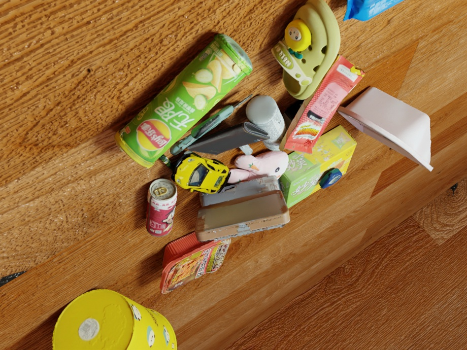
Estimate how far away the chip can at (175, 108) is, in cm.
67.2
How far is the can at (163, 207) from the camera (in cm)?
89.4
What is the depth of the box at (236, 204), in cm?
96.9
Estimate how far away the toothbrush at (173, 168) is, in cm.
87.9
